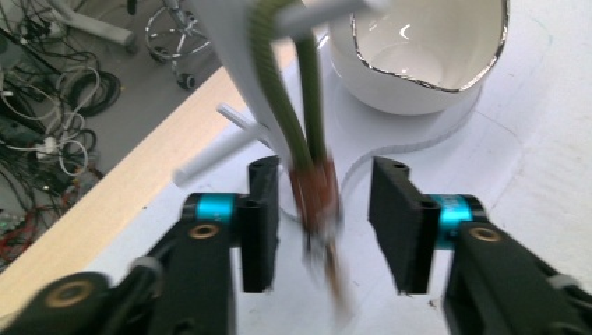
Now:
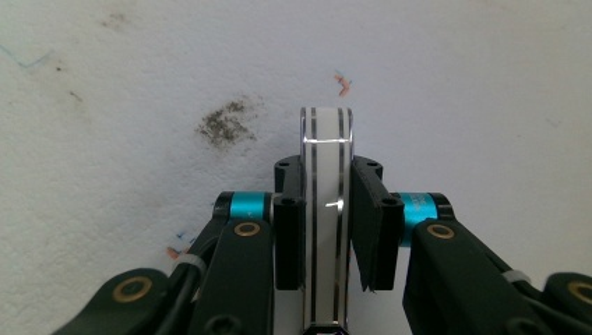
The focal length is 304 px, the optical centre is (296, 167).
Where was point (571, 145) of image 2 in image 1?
out of view
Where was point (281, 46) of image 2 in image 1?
out of view
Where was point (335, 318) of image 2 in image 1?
out of view
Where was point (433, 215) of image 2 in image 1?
on the gripper
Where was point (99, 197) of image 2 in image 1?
out of view
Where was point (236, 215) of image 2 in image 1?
on the gripper
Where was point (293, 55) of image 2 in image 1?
out of view
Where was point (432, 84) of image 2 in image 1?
out of view
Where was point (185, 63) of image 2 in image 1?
out of view
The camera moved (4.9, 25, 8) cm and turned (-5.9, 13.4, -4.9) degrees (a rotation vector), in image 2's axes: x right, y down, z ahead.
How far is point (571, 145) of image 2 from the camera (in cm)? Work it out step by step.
Match in image 1: out of view, so can't triangulate
Depth by eye ~ 14.1 cm
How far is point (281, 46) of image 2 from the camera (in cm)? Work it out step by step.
Match in image 1: out of view, so can't triangulate
Depth by eye ~ 14.2 cm
